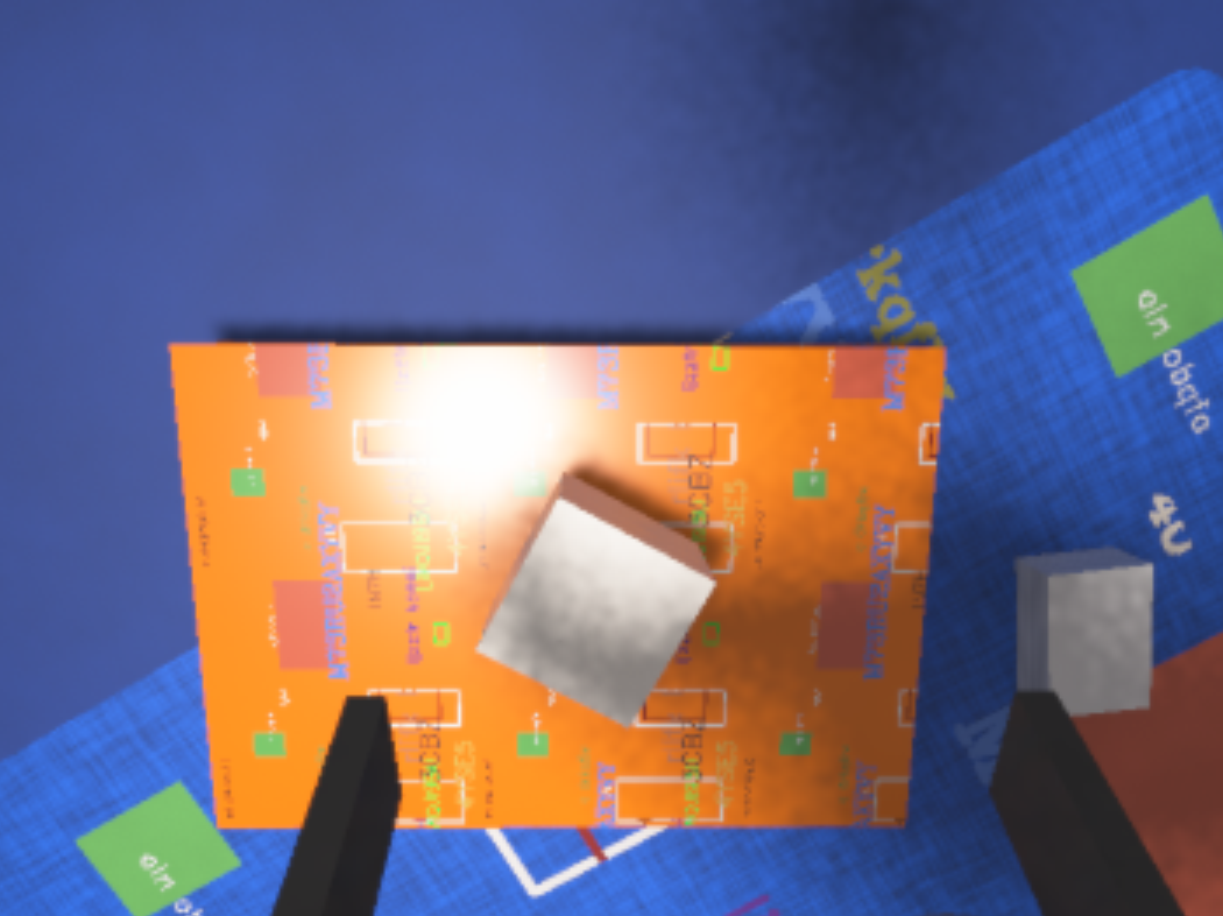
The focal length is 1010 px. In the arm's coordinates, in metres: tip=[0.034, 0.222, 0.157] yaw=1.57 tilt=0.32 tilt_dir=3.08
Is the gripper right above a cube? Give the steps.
Cube: pixel (595, 603)
Spot straight below the gripper: (654, 572)
Gap right in the picture ≈ -0.013 m
Gap up in the picture ≈ -0.007 m
Picture right, in the arm's axes = (cos(yaw), sin(yaw)) = (cos(1.57), sin(1.57)) = (0.001, 1.000)
Picture up, in the arm's axes = (-sin(yaw), cos(yaw)) = (-1.000, 0.001)
Move = gap right · picture right + gap up · picture up = -0.013 · (0.001, 1.000) + (-0.007) · (-1.000, 0.001) = (0.007, -0.013) m
Target = tip + move = (0.034, 0.222) + (0.007, -0.013) = (0.041, 0.209) m
Length of the move = √(0.007² + (-0.013)²) = 0.015 m
Lined up (within 0.02 m)? 0.015 < 0.02, so yes
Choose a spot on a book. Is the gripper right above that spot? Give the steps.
Book: pixel (438, 498)
Spot straight below the gripper: (654, 572)
Gap right in the picture ≈ -0.052 m
Gap up in the picture ≈ 0.010 m
Picture right, in the arm's axes = (cos(yaw), sin(yaw)) = (cos(1.57), sin(1.57)) = (0.001, 1.000)
Picture up, in the arm's axes = (-sin(yaw), cos(yaw)) = (-1.000, 0.001)
Move = gap right · picture right + gap up · picture up = -0.052 · (0.001, 1.000) + 0.010 · (-1.000, 0.001) = (-0.010, -0.052) m
Target = tip + move = (0.034, 0.222) + (-0.010, -0.052) = (0.024, 0.170) m
Length of the move = √((-0.010)² + (-0.052)²) = 0.053 m
Lined up (within 0.02 m)? 0.053 ≥ 0.02, so no
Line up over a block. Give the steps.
Block: pixel (1084, 627)
Spot straight below the gripper: (654, 572)
Gap right in the picture ≈ 0.120 m
Gap up in the picture ≈ -0.029 m
Picture right, in the arm's axes = (cos(yaw), sin(yaw)) = (cos(1.57), sin(1.57)) = (0.001, 1.000)
Picture up, in the arm's axes = (-sin(yaw), cos(yaw)) = (-1.000, 0.001)
Move = gap right · picture right + gap up · picture up = 0.120 · (0.001, 1.000) + (-0.029) · (-1.000, 0.001) = (0.029, 0.120) m
Target = tip + move = (0.034, 0.222) + (0.029, 0.120) = (0.063, 0.342) m
Length of the move = √(0.029² + 0.120²) = 0.123 m
Lined up already (within 0.02 m)? 0.123 ≥ 0.02, so no
